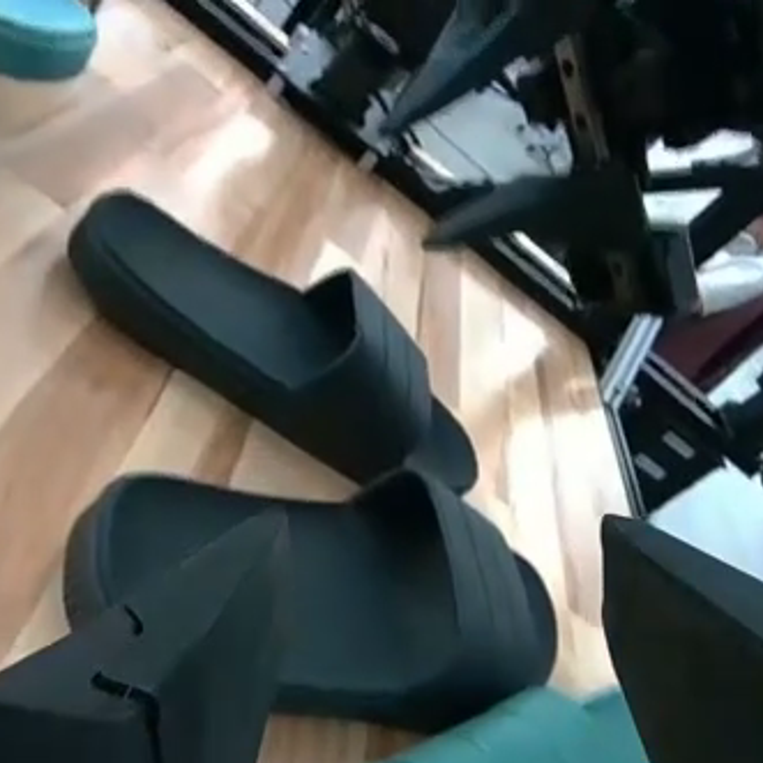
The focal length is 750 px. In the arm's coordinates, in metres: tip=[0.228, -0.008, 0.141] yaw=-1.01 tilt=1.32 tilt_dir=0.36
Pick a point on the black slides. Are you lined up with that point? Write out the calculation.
Black slides: pixel (314, 586)
Where the gripper would land if lowered vertically: below the picture
Offset right in the picture ≈ 0.065 m
Offset up in the picture ≈ 0.124 m
Picture right, in the arm's axes = (cos(yaw), sin(yaw)) = (cos(-1.01), sin(-1.01)) = (0.532, -0.847)
Picture up, in the arm's axes = (-sin(yaw), cos(yaw)) = (0.847, 0.532)
Move = offset right · picture right + offset up · picture up = 0.065 · (0.532, -0.847) + 0.124 · (0.847, 0.532) = (0.140, 0.011) m
Goal = tip + move = (0.228, -0.008) + (0.140, 0.011) = (0.368, 0.003) m
Length of the move = √(0.140² + 0.011²) = 0.140 m
Lined up (within 0.02 m)? 0.140 ≥ 0.02, so no
